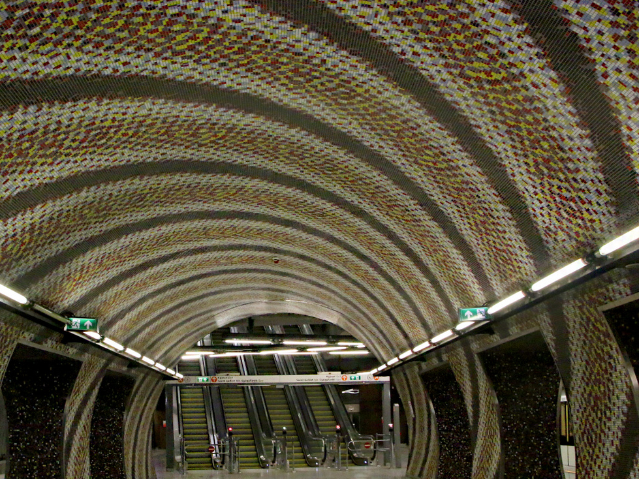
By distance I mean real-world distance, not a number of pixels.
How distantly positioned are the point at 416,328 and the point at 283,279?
378cm

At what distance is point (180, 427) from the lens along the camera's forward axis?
25667mm

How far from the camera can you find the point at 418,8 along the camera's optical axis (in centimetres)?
524

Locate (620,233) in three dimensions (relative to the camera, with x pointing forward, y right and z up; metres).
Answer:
(6.56, 2.55, 0.04)

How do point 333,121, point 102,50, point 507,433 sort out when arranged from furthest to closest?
point 507,433 → point 333,121 → point 102,50

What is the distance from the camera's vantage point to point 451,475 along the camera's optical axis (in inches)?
683

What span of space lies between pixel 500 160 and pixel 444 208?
192 cm

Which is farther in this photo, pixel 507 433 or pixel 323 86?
pixel 507 433

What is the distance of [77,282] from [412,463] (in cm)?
1239

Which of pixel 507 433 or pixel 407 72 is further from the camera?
pixel 507 433

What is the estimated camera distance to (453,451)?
57.3 feet

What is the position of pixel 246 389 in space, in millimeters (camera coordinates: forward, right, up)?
(29827, -2893, -5925)

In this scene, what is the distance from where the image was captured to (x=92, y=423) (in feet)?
57.8

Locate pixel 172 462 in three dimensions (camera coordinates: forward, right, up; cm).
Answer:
(2454, -481, -730)

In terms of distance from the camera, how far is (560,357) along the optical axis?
9.37 metres

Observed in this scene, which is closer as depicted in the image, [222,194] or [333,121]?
[333,121]

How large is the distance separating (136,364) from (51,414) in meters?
4.22

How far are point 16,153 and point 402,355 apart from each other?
11834 mm

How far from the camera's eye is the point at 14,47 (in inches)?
210

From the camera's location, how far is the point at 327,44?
19.2ft

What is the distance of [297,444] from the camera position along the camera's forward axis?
91.9 ft

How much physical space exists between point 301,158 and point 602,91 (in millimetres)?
3882

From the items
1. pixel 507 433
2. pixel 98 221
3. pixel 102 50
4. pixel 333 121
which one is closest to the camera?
pixel 102 50
